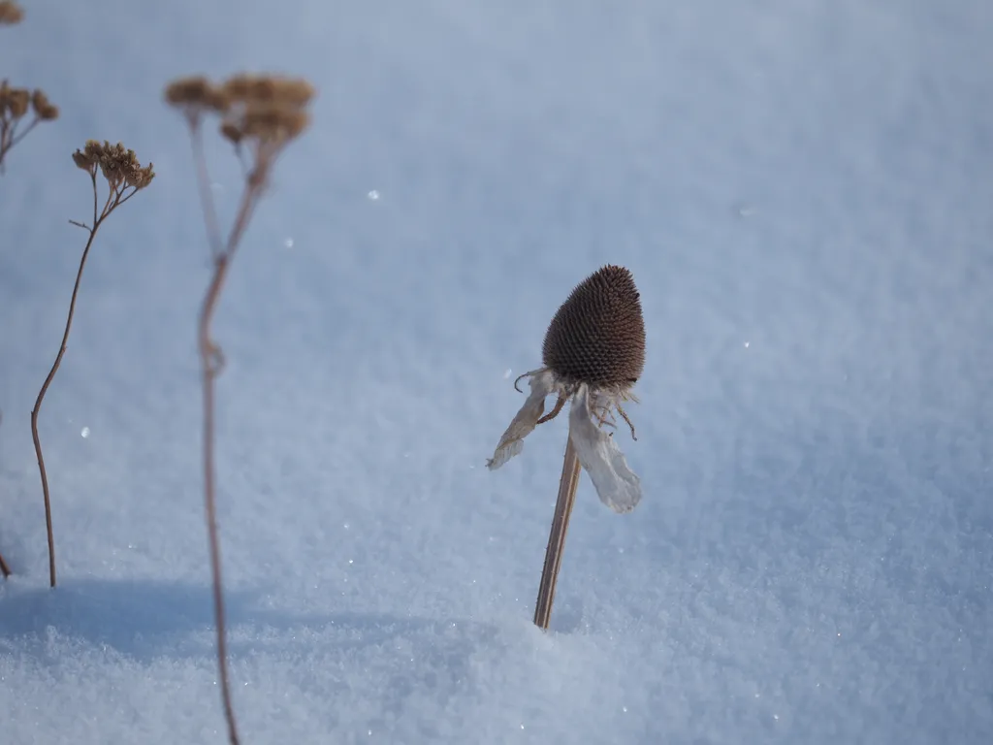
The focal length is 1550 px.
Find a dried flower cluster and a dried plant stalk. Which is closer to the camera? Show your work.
Dried flower cluster: pixel (247, 108), depth ≈ 29.3 cm
Dried plant stalk: pixel (118, 192), depth ≈ 40.4 cm
Depths: 29.3 < 40.4
Answer: dried flower cluster
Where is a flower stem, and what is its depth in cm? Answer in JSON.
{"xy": [559, 536], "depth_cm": 40.5}
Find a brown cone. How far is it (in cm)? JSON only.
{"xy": [598, 332], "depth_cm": 40.1}
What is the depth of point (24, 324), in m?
0.558
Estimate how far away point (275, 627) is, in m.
0.424
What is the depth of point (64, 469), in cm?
49.2
